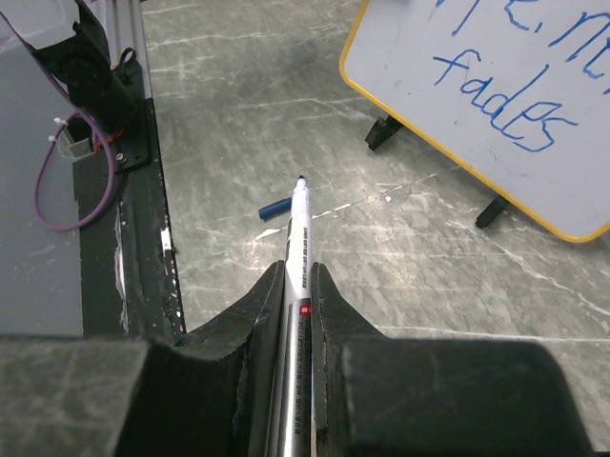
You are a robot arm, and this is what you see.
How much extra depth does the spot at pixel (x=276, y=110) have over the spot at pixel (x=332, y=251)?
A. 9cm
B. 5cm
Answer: A. 9cm
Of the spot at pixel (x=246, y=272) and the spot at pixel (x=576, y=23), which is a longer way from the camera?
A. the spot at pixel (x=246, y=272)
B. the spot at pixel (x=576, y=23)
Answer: A. the spot at pixel (x=246, y=272)
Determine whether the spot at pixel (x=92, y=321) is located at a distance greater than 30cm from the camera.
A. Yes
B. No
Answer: A. Yes
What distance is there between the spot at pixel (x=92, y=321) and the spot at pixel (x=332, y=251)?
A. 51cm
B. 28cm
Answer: B. 28cm
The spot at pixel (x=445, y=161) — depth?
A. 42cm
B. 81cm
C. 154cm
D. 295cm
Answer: A. 42cm
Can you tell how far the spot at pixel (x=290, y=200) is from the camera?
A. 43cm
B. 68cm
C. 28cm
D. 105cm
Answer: A. 43cm
